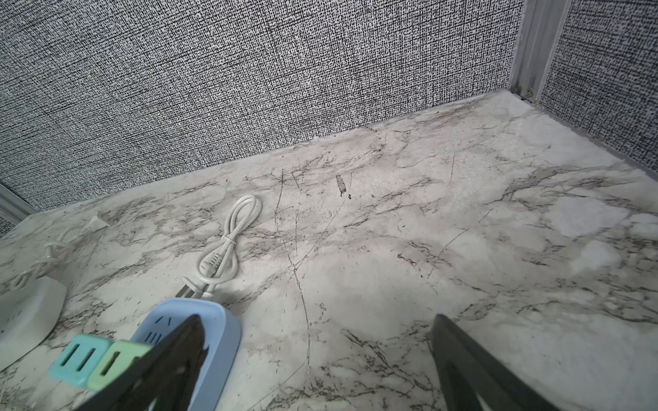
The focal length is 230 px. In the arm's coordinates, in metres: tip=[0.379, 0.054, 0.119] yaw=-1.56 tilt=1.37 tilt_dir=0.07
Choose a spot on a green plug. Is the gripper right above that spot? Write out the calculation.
Green plug: pixel (117, 355)
Where the gripper would land: (361, 400)
Gap right in the image ~ -0.149 m
Gap up in the image ~ 0.018 m
Image right, in the arm's axes = (cos(yaw), sin(yaw)) = (cos(-1.56), sin(-1.56)) = (0.011, -1.000)
Image up, in the arm's axes = (-sin(yaw), cos(yaw)) = (1.000, 0.011)
Move = gap right * image right + gap up * image up = -0.149 * (0.011, -1.000) + 0.018 * (1.000, 0.011) = (0.016, 0.149) m
Target = tip + move = (0.379, 0.054) + (0.016, 0.149) = (0.395, 0.203) m
Length of the move = sqrt(0.016**2 + 0.149**2) = 0.150 m
Lined up (within 0.02 m)? 0.150 >= 0.02, so no
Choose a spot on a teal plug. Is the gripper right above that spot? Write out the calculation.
Teal plug: pixel (76, 359)
Where the gripper would land: (361, 400)
Gap right in the image ~ -0.182 m
Gap up in the image ~ 0.018 m
Image right, in the arm's axes = (cos(yaw), sin(yaw)) = (cos(-1.56), sin(-1.56)) = (0.011, -1.000)
Image up, in the arm's axes = (-sin(yaw), cos(yaw)) = (1.000, 0.011)
Move = gap right * image right + gap up * image up = -0.182 * (0.011, -1.000) + 0.018 * (1.000, 0.011) = (0.016, 0.182) m
Target = tip + move = (0.379, 0.054) + (0.016, 0.182) = (0.395, 0.236) m
Length of the move = sqrt(0.016**2 + 0.182**2) = 0.183 m
Lined up (within 0.02 m)? 0.183 >= 0.02, so no
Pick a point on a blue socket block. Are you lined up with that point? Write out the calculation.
Blue socket block: pixel (220, 320)
Where the gripper would land: (361, 400)
Gap right in the image ~ -0.111 m
Gap up in the image ~ 0.053 m
Image right, in the arm's axes = (cos(yaw), sin(yaw)) = (cos(-1.56), sin(-1.56)) = (0.011, -1.000)
Image up, in the arm's axes = (-sin(yaw), cos(yaw)) = (1.000, 0.011)
Move = gap right * image right + gap up * image up = -0.111 * (0.011, -1.000) + 0.053 * (1.000, 0.011) = (0.052, 0.112) m
Target = tip + move = (0.379, 0.054) + (0.052, 0.112) = (0.431, 0.166) m
Length of the move = sqrt(0.052**2 + 0.112**2) = 0.123 m
Lined up (within 0.02 m)? 0.123 >= 0.02, so no
